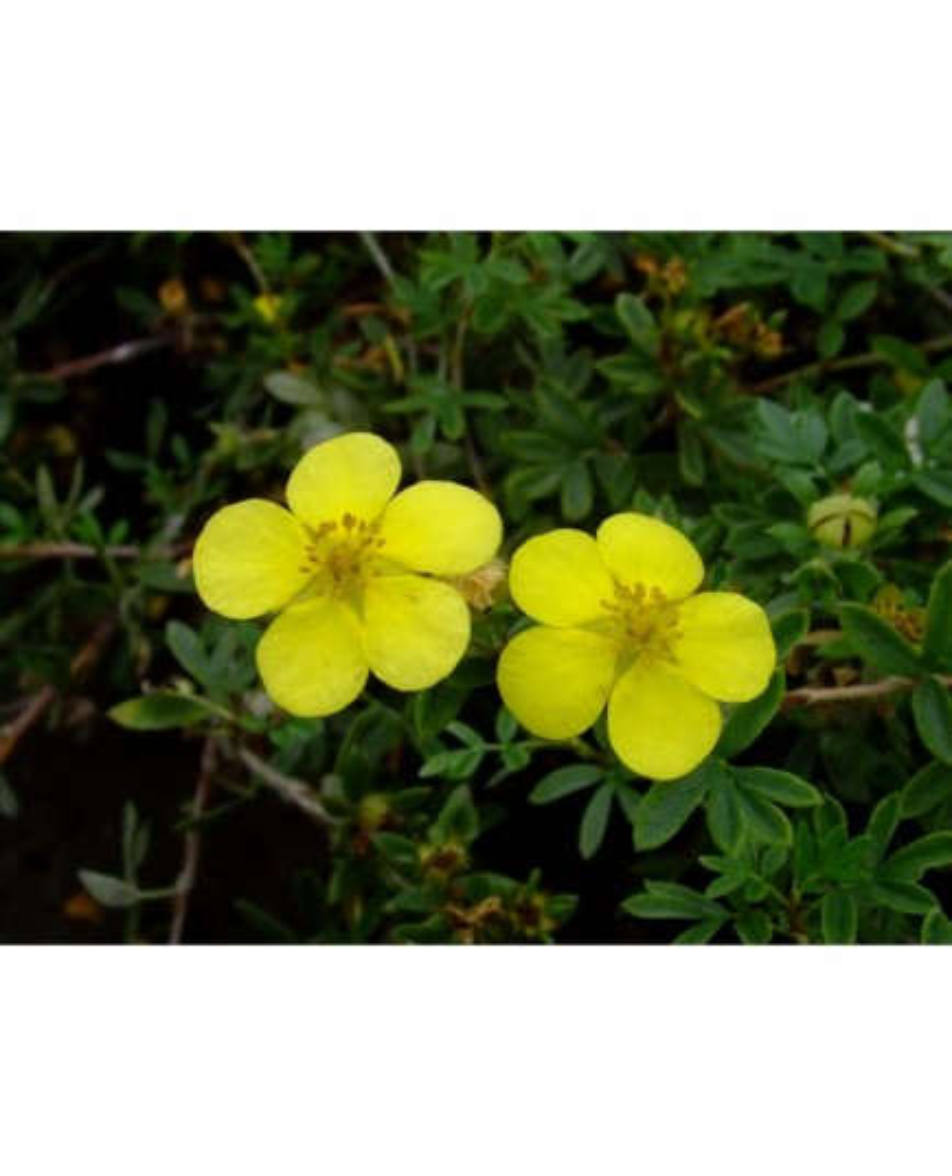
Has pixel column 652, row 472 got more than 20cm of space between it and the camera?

Yep.

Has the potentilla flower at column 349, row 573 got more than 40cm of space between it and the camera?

Nope.

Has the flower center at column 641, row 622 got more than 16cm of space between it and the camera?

Yep.

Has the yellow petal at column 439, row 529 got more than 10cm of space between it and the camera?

Yep.

